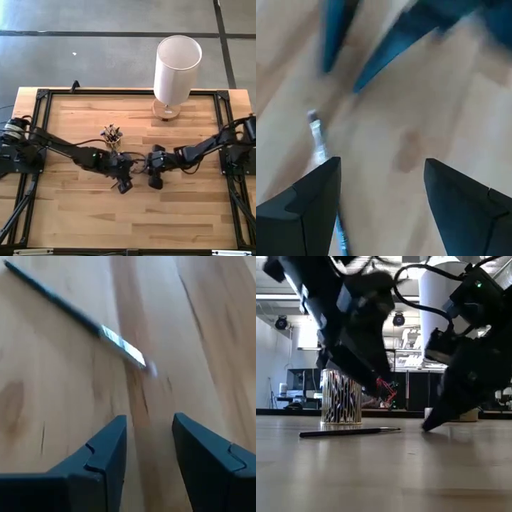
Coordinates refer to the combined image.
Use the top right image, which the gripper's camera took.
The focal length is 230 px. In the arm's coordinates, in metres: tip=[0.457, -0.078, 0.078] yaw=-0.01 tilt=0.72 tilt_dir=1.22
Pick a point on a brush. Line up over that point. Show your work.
Brush: at (318, 138)
Spot straight below the gripper: (356, 183)
Error right in the image ≈ -0.030 m
Error up in the image ≈ 0.030 m
Image right, in the arm's axes = (cos(yaw), sin(yaw)) = (cos(-0.01), sin(-0.01)) = (1.000, -0.010)
Image up, in the arm's axes = (-sin(yaw), cos(yaw)) = (0.010, 1.000)
Move = error right × image right + error up × image up = -0.030 × (1.000, -0.010) + 0.030 × (0.010, 1.000) = (-0.030, 0.030) m
Goal = tip + move = (0.457, -0.078) + (-0.030, 0.030) = (0.427, -0.048) m
Distance to move = √((-0.030)² + 0.030²) = 0.042 m
Lined up before moving (within 0.02 m)? 0.042 ≥ 0.02, so no
